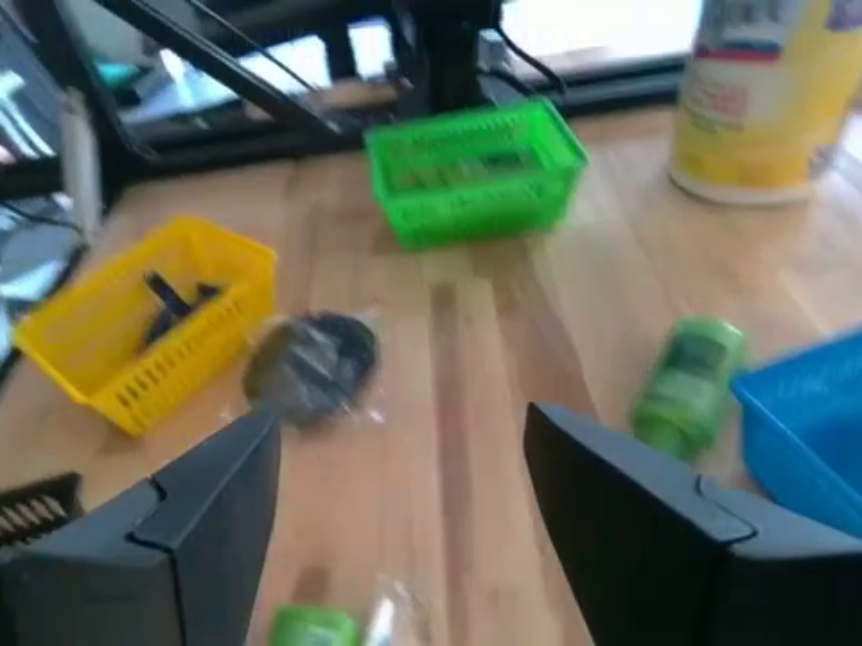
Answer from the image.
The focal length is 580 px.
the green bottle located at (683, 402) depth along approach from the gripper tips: 0.16 m
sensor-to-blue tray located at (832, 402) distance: 0.28 m
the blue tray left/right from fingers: right by 0.22 m
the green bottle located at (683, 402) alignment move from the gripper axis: right by 0.15 m and down by 0.08 m
